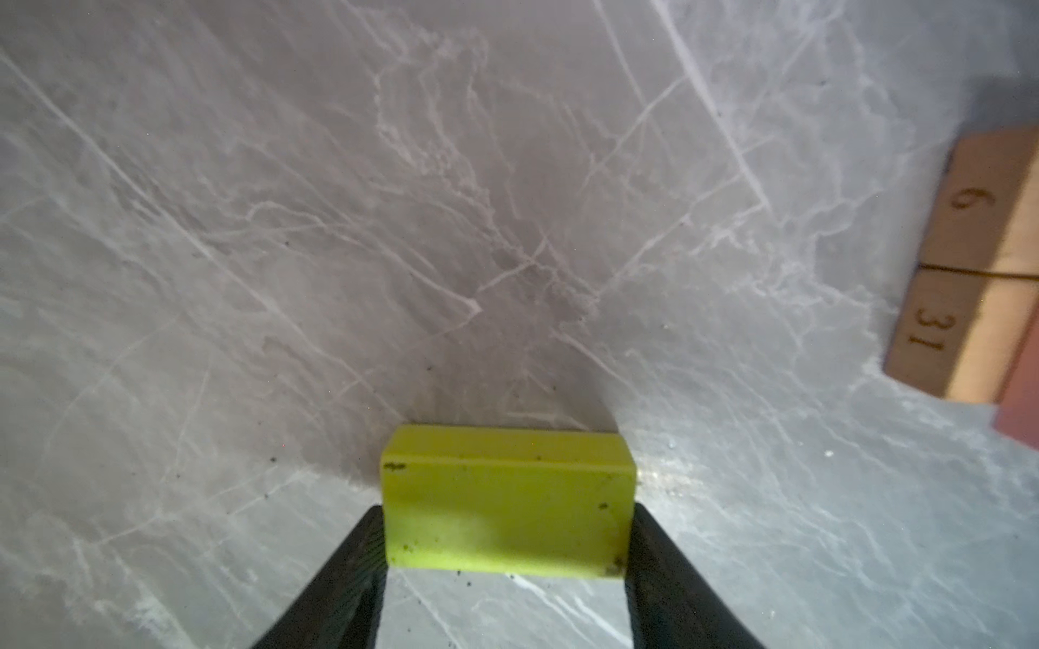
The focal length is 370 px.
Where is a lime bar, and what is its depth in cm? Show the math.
Location: (495, 498)
Opposite edges: (383, 495), (633, 506)
Apparent size = sqrt((633 - 383)**2 + (506 - 495)**2) = 250 px
True size ~ 5.9 cm
Distance from the camera = focal length * true size / apparent size = 370 * 5.9 / 250 = 8.7 cm
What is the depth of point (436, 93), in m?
0.080
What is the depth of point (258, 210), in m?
0.088
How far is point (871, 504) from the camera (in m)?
0.100
